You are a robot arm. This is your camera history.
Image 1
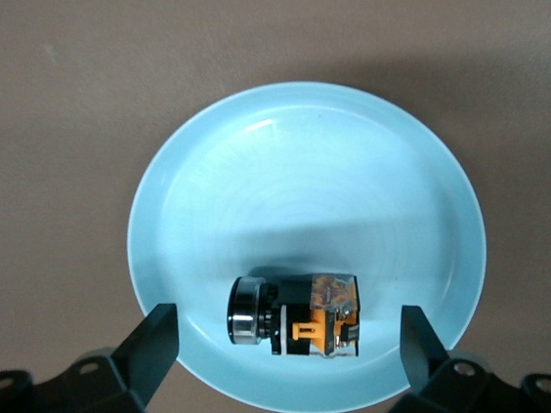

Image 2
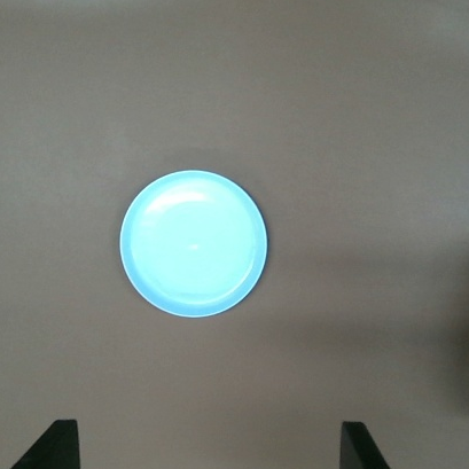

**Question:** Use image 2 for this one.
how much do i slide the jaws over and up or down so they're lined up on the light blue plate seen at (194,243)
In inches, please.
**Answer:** left by 1.8 inches / up by 2.8 inches

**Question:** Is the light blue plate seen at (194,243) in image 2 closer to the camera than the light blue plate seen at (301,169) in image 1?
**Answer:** no

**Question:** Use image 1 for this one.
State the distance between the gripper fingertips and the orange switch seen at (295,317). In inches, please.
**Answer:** 0.8 inches

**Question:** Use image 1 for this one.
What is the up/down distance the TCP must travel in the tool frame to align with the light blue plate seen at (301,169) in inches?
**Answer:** up by 2.6 inches

